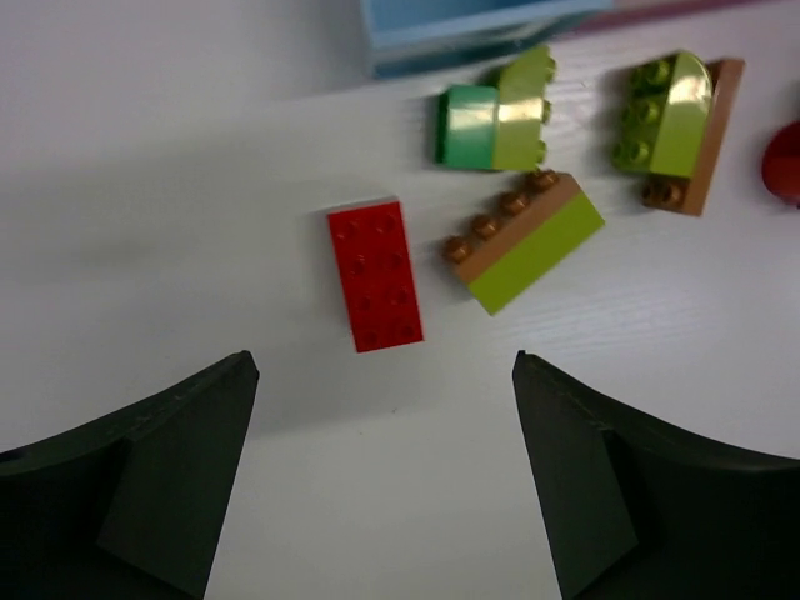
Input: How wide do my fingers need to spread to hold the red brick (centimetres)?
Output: 3.1
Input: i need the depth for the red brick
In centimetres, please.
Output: 20.8
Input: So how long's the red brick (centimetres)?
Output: 6.3
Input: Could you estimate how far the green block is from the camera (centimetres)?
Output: 19.9
